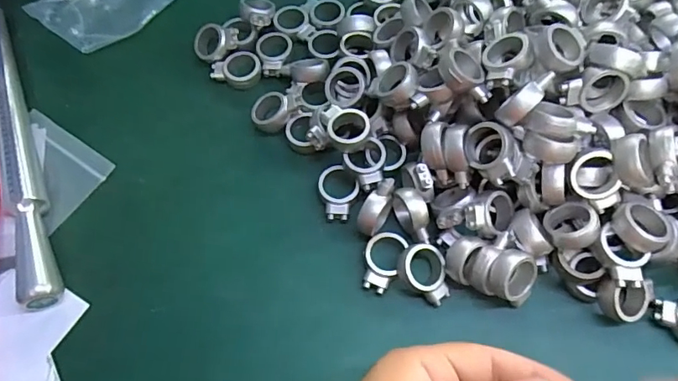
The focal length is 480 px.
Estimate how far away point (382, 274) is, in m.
0.264
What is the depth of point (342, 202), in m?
0.282
